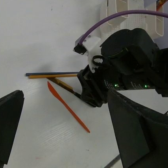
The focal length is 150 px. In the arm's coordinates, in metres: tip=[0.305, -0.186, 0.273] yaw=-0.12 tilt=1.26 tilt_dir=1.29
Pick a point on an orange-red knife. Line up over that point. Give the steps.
Orange-red knife: pixel (68, 107)
Where the gripper would land: (20, 114)
Gap right in the picture ≈ 0.127 m
Gap up in the picture ≈ 0.024 m
Picture right, in the arm's axes = (cos(yaw), sin(yaw)) = (cos(-0.12), sin(-0.12)) = (0.993, -0.120)
Picture up, in the arm's axes = (-sin(yaw), cos(yaw)) = (0.120, 0.993)
Move = gap right * picture right + gap up * picture up = 0.127 * (0.993, -0.120) + 0.024 * (0.120, 0.993) = (0.129, 0.009) m
Goal = tip + move = (0.305, -0.186) + (0.129, 0.009) = (0.434, -0.177) m
Distance to move = sqrt(0.129^2 + 0.009^2) = 0.129 m
Lined up before the move (within 0.02 m)? 0.129 >= 0.02, so no
